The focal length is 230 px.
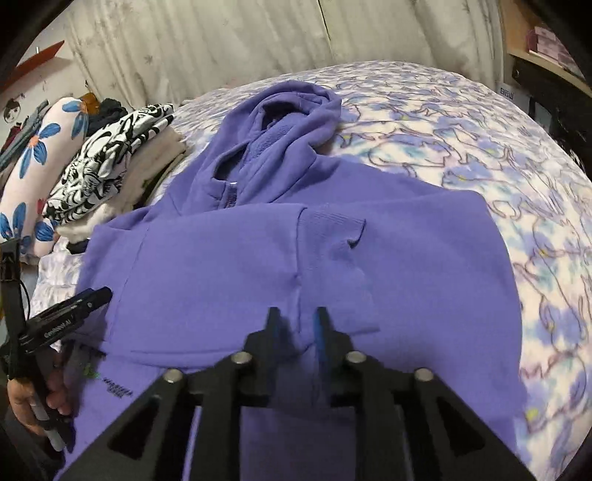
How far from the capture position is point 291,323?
13.9cm

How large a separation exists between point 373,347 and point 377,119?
35.7 cm

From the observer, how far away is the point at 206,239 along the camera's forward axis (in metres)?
0.194

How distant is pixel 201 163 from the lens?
0.984 ft

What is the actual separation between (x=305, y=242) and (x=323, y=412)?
0.114 meters

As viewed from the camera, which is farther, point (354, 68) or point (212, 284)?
point (354, 68)

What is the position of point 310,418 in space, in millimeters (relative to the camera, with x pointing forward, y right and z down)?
(108, 8, 95)

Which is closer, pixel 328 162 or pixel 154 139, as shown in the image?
pixel 328 162

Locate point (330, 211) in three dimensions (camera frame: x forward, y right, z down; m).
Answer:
(0.178, 0.026, -0.035)

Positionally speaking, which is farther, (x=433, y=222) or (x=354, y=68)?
(x=354, y=68)

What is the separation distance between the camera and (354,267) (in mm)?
157

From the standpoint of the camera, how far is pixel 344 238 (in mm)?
168

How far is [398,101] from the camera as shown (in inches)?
13.96

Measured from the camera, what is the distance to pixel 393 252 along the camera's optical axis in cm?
16.0

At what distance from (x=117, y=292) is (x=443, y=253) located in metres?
0.321

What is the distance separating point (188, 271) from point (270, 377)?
14.1cm

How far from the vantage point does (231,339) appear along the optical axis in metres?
0.140

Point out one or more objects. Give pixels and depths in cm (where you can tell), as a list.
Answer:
- purple hoodie [222,266]: 17.5 cm
- flowered bedcover [481,148]
- floral pillow [33,155]
